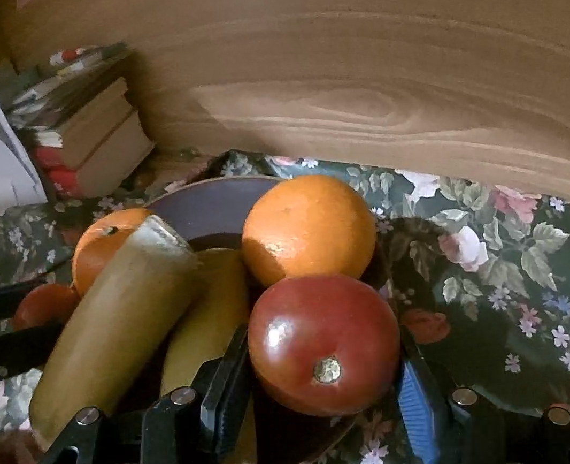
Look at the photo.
- What's the depth to the spot at pixel [179, 355]?
Options: 17.9cm | 11.3cm
- 11.3cm
- How far is the plate at pixel [200, 203] away from the oranges at pixel [108, 242]?
Options: 16.5cm | 8.8cm
- 8.8cm
- From the camera, how far is the plate at pixel [200, 203]?
Options: 22.5cm | 13.9cm | 5.2cm | 8.5cm
- 22.5cm
- Can you tell how far the oranges at pixel [108, 242] is from the camera?
Options: 14.6cm | 8.6cm
- 14.6cm
- which one closer to camera, the spot at pixel [328, 51] or the spot at pixel [424, 423]?
Options: the spot at pixel [424, 423] | the spot at pixel [328, 51]
- the spot at pixel [424, 423]
- What's the z-distance of the spot at pixel [208, 227] from the camera?
Options: 12.4cm | 21.7cm
- 21.7cm
- Who's farther from the camera here, the spot at pixel [287, 82] or the spot at pixel [282, 204]?
Options: the spot at pixel [282, 204] | the spot at pixel [287, 82]
- the spot at pixel [287, 82]
